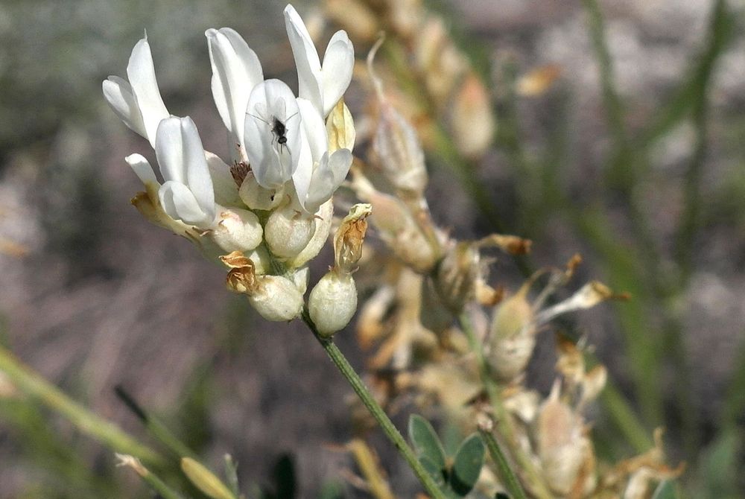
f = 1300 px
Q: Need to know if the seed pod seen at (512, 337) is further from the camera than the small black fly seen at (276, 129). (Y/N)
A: Y
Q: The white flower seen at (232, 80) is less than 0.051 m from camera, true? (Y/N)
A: N
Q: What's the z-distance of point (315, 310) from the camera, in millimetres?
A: around 118 mm
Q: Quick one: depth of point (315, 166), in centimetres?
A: around 12.2 cm
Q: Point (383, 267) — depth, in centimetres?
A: around 18.4 cm
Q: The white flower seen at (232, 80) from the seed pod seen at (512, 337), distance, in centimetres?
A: around 4.5 cm
